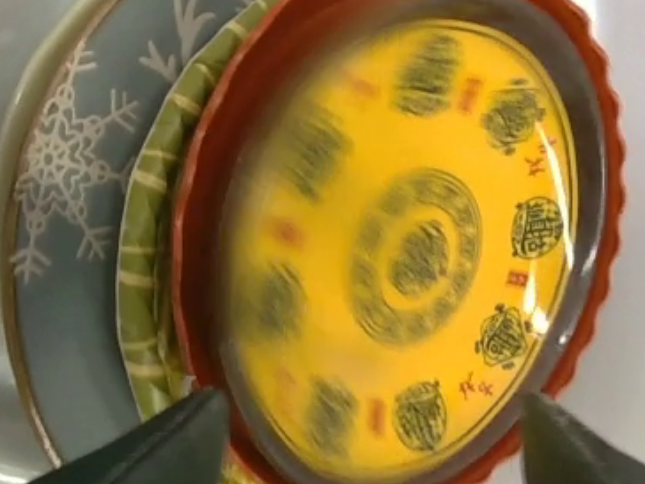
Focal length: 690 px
1. please estimate depth for the woven yellow plate at (153, 277)
(A) 26 centimeters (B) 16 centimeters
B
2. How much distance separates the camera from the grey plate at (64, 215)?
(A) 17 centimeters (B) 36 centimeters (C) 8 centimeters (D) 4 centimeters
A
3. Does the surface at (509, 307) appear closer to the camera than the surface at (284, 332) in this picture?
(A) Yes (B) No
B
4. Report the depth value at the surface at (644, 238).
(A) 17 centimeters (B) 27 centimeters
B
